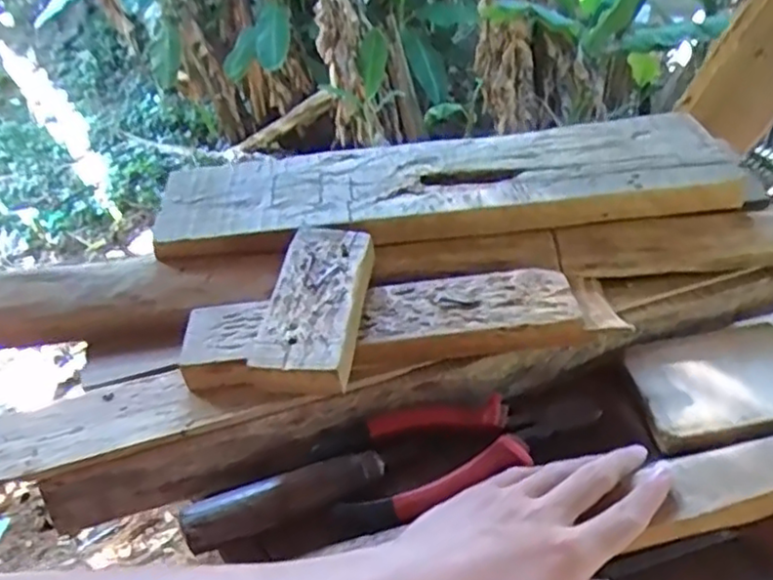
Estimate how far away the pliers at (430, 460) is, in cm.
44.2
